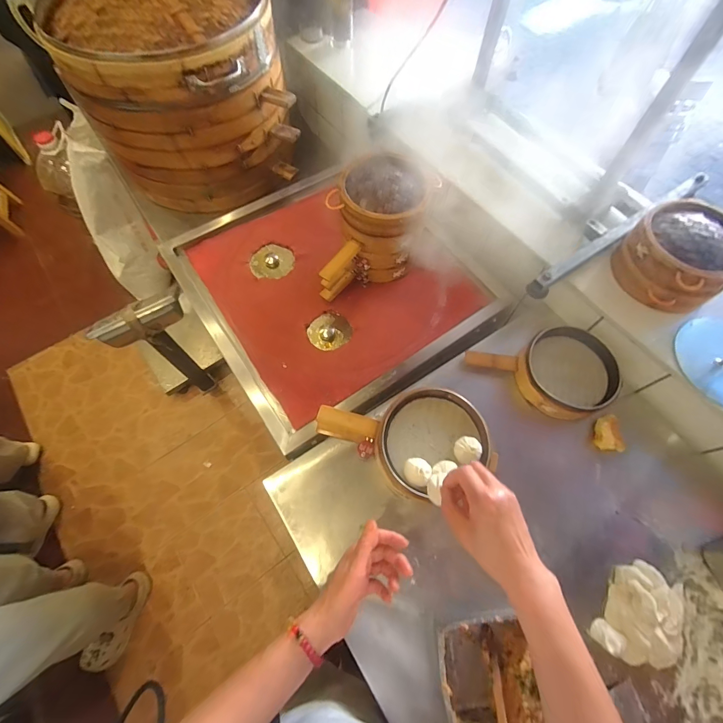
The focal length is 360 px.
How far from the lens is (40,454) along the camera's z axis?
1.383m

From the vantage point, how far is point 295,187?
3.299 ft

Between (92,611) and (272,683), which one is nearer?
(272,683)

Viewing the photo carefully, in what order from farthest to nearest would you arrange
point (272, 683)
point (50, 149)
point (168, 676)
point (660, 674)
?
1. point (50, 149)
2. point (168, 676)
3. point (660, 674)
4. point (272, 683)

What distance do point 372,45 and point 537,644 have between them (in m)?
1.372

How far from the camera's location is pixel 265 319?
0.821m

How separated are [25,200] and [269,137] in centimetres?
176.7

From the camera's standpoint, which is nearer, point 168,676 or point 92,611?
point 92,611

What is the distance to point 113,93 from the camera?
78.5 centimetres

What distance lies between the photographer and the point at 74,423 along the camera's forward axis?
4.764ft

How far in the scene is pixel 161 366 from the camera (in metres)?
1.496

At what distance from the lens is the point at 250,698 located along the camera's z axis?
0.353 meters

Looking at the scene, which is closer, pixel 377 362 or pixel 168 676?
pixel 377 362

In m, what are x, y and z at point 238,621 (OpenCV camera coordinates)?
(-0.408, 0.866, 1.200)

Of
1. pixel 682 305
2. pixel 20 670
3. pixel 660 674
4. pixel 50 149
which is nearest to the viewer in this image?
pixel 660 674

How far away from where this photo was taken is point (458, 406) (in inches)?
23.65

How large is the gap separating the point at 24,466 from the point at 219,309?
115.9cm

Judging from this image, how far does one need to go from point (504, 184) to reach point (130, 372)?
5.269 ft

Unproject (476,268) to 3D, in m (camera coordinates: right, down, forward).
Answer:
(0.277, -0.222, 0.868)

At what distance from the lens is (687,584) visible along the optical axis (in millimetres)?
589

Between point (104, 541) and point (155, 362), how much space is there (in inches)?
26.80

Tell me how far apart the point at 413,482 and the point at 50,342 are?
6.696ft

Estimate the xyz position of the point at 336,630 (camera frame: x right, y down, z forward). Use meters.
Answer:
(-0.029, 0.308, 0.412)
